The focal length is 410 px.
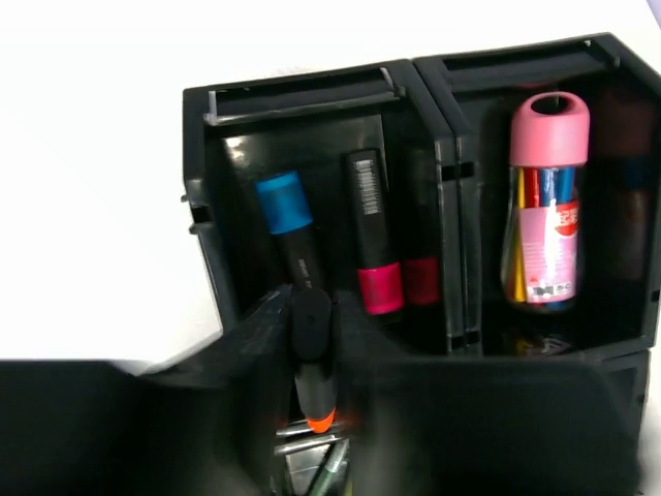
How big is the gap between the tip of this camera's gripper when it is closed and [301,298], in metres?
0.022

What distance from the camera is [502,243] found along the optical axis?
0.283 metres

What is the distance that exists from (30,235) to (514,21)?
0.319 meters

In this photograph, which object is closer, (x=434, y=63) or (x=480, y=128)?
(x=434, y=63)

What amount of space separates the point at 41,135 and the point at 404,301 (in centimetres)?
23.8

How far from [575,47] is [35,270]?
0.343 m

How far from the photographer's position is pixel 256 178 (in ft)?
0.810

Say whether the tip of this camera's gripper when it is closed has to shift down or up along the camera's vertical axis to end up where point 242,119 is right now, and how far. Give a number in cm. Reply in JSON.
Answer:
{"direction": "up", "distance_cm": 8.1}

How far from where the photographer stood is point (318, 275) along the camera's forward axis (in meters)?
0.255

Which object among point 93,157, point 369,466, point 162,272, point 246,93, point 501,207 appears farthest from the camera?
point 501,207

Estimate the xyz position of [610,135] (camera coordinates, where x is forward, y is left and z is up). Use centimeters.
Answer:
(23.7, -16.6, 6.9)

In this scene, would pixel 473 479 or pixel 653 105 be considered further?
pixel 653 105

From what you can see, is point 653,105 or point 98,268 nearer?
point 653,105

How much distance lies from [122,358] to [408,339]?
19.0 cm

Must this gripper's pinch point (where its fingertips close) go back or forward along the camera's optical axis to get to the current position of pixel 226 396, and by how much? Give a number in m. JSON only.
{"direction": "back", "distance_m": 0.088}

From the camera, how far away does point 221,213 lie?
0.195 m

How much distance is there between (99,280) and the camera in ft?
0.823

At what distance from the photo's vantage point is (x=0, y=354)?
254mm

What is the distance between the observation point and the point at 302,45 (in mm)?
231

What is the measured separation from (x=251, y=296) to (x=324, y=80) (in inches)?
4.91

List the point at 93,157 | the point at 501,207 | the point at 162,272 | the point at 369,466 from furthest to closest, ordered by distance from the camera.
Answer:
the point at 501,207
the point at 162,272
the point at 93,157
the point at 369,466

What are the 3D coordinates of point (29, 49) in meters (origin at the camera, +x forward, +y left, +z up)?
(0.212, 0.159, 0.107)

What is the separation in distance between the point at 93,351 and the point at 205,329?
0.073m

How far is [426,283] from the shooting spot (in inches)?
8.99

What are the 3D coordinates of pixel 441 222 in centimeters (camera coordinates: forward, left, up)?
(19.5, -5.3, 1.4)

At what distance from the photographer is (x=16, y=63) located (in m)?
0.212

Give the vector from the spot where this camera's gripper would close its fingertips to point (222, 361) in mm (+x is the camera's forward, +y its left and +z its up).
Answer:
(-70, 15, -5)
